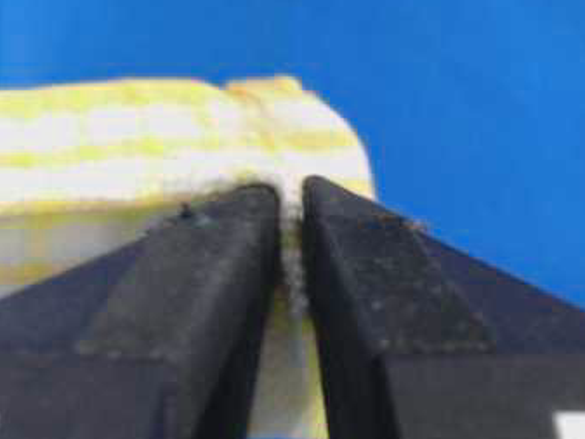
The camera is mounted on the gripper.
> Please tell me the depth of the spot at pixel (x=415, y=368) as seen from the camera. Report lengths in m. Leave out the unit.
0.095
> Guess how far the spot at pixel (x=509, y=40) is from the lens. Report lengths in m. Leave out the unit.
0.278
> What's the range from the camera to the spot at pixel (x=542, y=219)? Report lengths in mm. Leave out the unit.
261
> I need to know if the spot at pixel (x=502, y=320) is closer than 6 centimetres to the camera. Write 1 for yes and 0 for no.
0
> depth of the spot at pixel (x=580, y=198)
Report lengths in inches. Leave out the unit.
10.4
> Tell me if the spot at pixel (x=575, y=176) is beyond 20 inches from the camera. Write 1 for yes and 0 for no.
0
